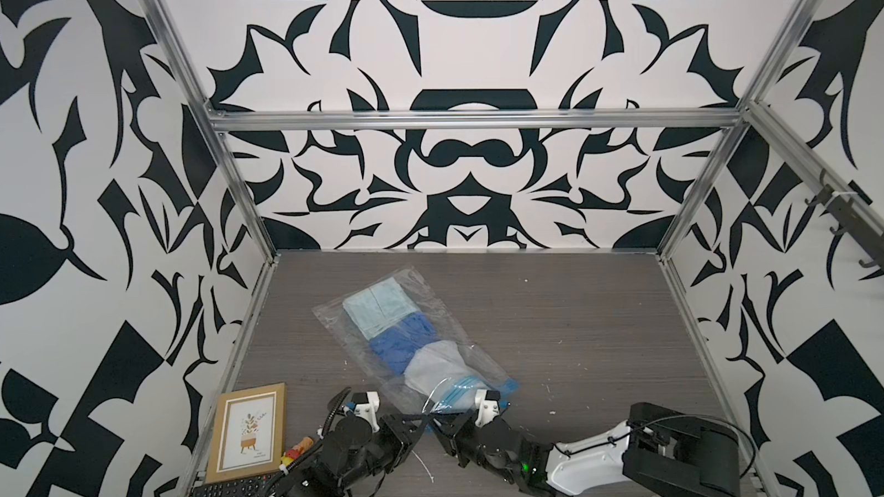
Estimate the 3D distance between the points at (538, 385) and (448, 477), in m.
0.29
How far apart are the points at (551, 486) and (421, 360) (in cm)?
39.2
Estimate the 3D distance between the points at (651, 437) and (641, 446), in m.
0.02
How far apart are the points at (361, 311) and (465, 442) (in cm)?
46.2
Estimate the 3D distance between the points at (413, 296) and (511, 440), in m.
0.55
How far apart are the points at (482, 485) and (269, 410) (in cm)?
48.0
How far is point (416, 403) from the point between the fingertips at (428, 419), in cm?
3.8
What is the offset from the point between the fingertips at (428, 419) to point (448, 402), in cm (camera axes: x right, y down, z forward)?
4.0, -3.0, 0.9
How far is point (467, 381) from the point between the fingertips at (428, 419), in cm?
10.7
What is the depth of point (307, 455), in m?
0.65
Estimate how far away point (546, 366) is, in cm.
99.1
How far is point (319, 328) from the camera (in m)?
1.03
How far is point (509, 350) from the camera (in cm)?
101.6
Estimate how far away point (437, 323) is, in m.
1.04
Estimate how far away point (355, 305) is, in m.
1.07
